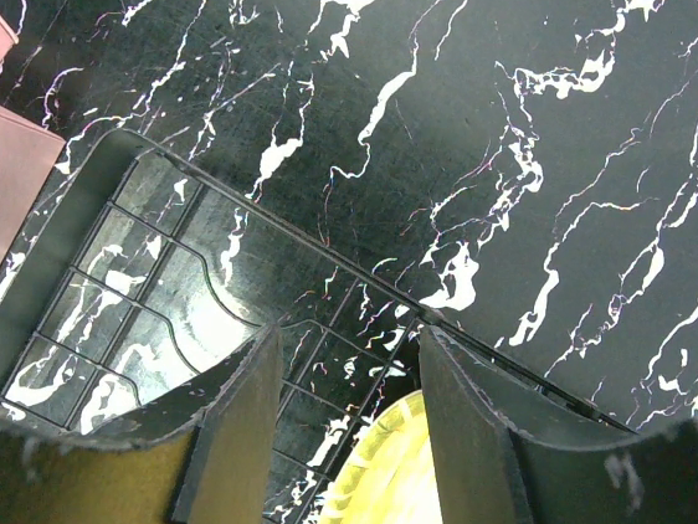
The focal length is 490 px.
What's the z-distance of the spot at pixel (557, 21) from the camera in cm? Roughly 28.1 cm
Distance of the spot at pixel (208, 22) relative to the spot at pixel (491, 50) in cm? Roughly 15.6 cm
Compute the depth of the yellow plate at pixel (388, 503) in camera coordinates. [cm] Roughly 25.0 cm
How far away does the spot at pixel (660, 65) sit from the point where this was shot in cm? Roughly 29.3 cm
